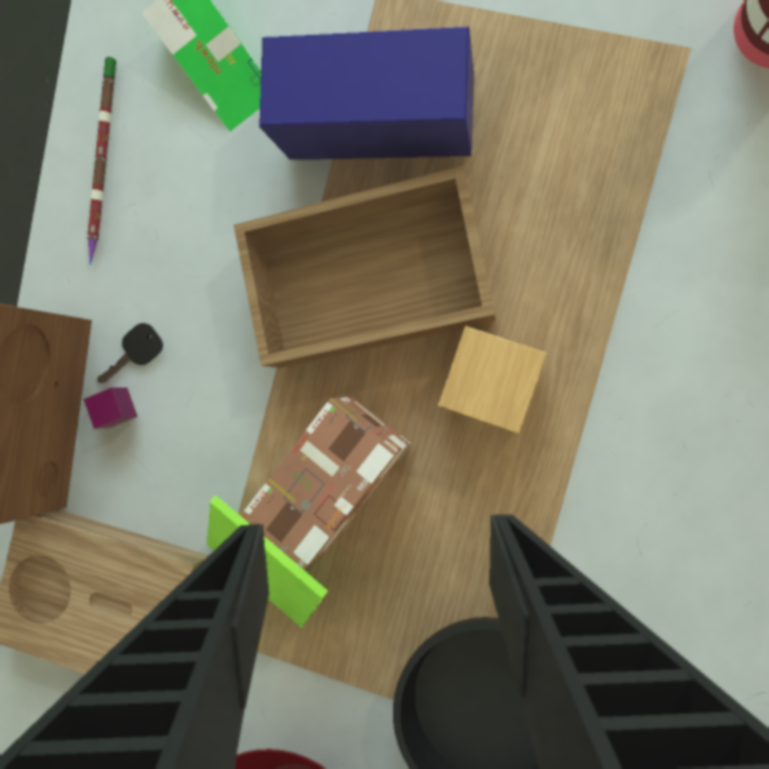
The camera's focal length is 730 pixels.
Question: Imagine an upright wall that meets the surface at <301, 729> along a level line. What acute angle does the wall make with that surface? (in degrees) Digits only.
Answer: 90

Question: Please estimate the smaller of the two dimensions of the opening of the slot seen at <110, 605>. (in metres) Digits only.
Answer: 0.011

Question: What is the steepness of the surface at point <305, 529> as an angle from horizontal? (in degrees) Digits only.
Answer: 0

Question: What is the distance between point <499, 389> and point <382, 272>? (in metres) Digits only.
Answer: 0.118

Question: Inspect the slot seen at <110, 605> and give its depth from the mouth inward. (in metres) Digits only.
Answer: 0.004

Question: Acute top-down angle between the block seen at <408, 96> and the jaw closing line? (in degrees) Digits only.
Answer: 4

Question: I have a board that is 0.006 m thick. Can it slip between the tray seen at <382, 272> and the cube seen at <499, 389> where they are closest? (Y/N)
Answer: N

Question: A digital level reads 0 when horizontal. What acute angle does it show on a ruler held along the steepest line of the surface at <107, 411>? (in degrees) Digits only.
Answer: 0

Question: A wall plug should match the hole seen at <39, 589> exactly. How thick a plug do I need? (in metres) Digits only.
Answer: 0.046

